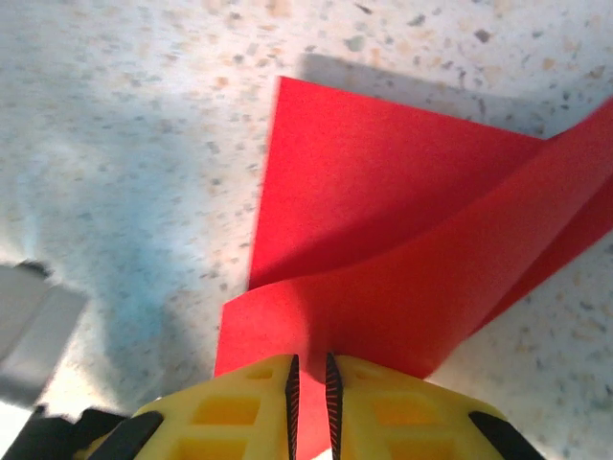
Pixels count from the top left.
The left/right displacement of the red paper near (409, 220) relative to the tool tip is 0.02m to the right.
